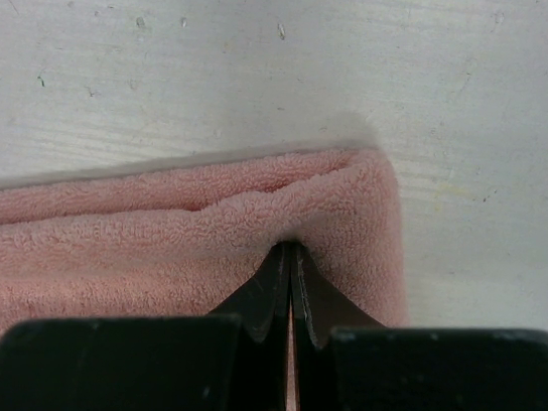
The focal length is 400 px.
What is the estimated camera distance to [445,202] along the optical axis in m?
0.142

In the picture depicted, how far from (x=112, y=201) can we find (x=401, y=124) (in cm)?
10.3

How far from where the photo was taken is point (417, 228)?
0.147 metres

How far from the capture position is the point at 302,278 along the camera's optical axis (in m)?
0.106

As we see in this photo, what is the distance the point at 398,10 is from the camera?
11.5cm

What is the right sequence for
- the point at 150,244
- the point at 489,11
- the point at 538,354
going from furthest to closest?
the point at 150,244 > the point at 489,11 > the point at 538,354

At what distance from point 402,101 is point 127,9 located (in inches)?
3.54

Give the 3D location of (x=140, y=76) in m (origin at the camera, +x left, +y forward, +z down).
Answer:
(0.043, 0.130, -0.042)

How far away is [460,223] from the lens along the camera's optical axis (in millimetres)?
145

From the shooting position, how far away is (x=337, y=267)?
13.9cm

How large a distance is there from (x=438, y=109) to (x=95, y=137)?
117mm

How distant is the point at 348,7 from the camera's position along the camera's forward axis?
0.379 ft

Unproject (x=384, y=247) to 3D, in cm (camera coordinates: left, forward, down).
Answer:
(-3.8, 13.6, 1.5)

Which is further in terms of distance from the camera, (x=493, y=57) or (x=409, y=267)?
(x=409, y=267)

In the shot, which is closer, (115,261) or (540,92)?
(540,92)

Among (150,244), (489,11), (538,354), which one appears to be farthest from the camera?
(150,244)

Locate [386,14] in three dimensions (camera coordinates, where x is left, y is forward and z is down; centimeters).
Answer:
(-3.3, 11.6, -5.7)

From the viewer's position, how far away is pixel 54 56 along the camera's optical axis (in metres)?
0.129

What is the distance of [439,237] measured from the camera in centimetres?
14.8

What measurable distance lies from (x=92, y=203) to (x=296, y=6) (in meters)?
0.095

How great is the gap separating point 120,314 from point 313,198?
0.091 meters

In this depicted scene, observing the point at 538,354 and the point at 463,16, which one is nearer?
the point at 538,354

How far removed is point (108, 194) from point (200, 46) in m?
0.060
